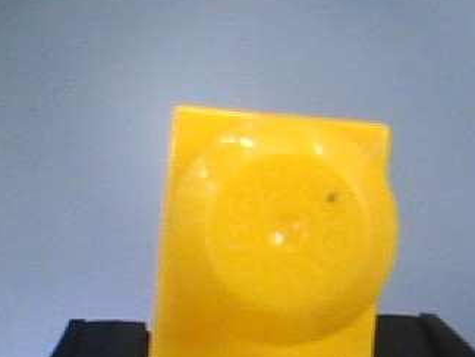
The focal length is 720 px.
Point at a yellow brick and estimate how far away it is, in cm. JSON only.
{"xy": [274, 275], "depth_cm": 9.6}
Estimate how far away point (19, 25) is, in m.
1.262
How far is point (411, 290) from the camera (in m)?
1.121
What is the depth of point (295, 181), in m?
0.097
